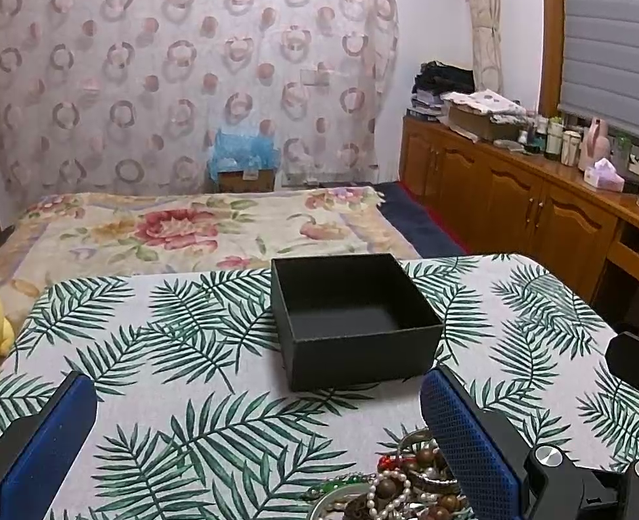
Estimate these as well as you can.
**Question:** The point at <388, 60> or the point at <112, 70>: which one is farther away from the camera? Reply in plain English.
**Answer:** Comparing the point at <388, 60> with the point at <112, 70>, the object at greater depth is the point at <388, 60>.

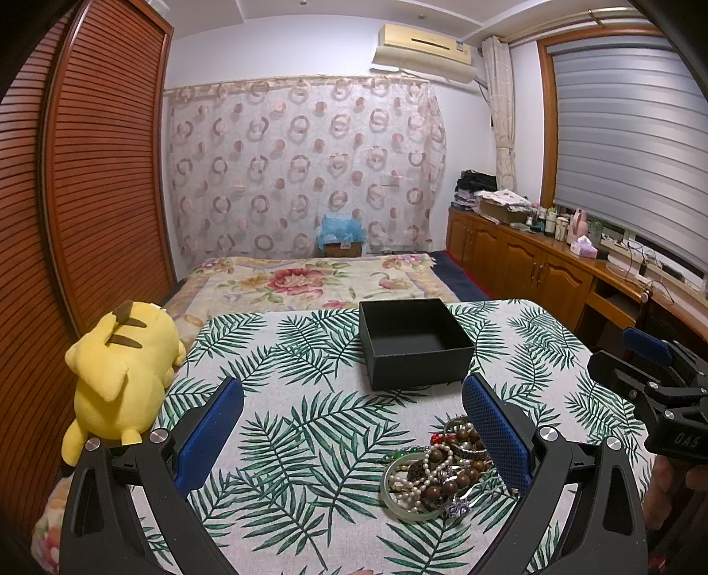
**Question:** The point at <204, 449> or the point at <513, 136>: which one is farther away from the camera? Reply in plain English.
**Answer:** Comparing the point at <204, 449> with the point at <513, 136>, the object at greater depth is the point at <513, 136>.

